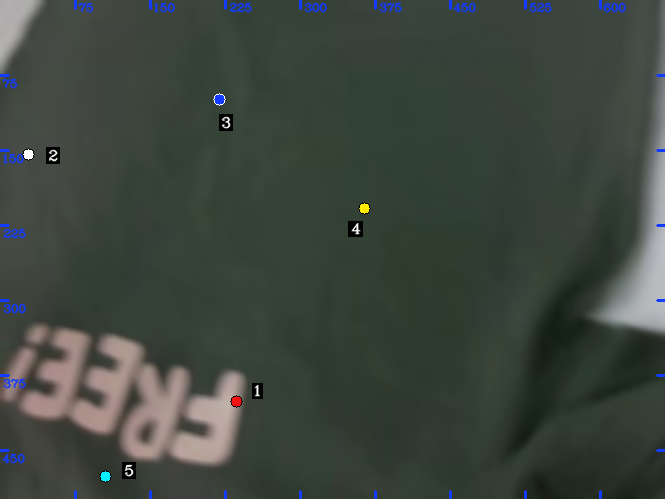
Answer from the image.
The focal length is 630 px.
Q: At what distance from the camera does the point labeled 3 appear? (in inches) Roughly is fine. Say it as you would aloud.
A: seventeen inches
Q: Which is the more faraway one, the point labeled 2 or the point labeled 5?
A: the point labeled 2
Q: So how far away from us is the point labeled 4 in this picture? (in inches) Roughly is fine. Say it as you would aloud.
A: thirteen inches
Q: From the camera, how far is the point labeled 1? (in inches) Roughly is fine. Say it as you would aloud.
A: thirteen inches
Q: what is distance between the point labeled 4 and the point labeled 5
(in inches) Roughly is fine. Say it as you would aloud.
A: eight inches
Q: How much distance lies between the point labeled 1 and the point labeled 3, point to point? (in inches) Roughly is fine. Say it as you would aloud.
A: eight inches
